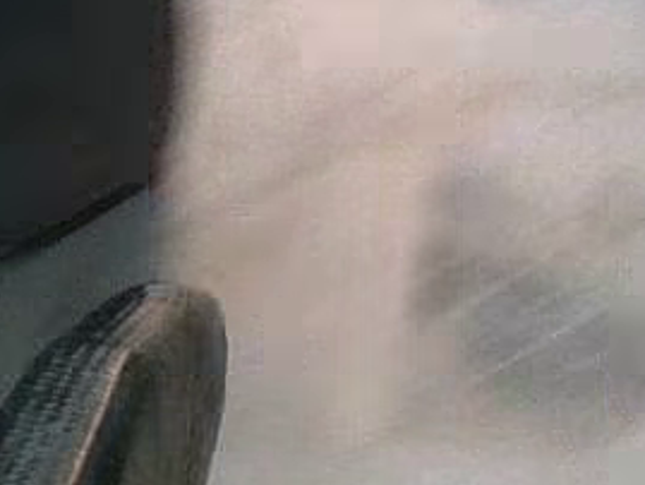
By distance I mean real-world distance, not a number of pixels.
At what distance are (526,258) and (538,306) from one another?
0.035m

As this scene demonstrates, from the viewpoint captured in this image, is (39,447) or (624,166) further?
(624,166)

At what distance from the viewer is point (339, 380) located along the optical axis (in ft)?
2.189

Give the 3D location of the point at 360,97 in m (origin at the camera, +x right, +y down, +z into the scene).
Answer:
(0.029, -0.104, 0.703)

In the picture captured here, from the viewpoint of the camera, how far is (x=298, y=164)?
0.698 metres

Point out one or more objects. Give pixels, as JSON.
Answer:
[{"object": "marble floor", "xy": [619, 70]}]

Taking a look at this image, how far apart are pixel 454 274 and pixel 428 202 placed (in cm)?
5.5

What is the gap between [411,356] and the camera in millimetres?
667

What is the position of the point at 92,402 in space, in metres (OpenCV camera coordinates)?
(-0.017, 0.012, 0.073)

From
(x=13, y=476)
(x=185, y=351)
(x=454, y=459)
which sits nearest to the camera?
(x=13, y=476)

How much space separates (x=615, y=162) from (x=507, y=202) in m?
0.085

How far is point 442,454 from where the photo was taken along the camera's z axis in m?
0.652

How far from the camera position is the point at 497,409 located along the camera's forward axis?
2.154 ft

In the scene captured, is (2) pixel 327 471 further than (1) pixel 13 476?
Yes

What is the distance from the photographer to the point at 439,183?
689 millimetres

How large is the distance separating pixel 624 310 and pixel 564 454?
10.8 centimetres

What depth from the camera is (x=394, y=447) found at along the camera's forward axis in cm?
65.5

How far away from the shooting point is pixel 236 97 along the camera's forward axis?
70.9cm
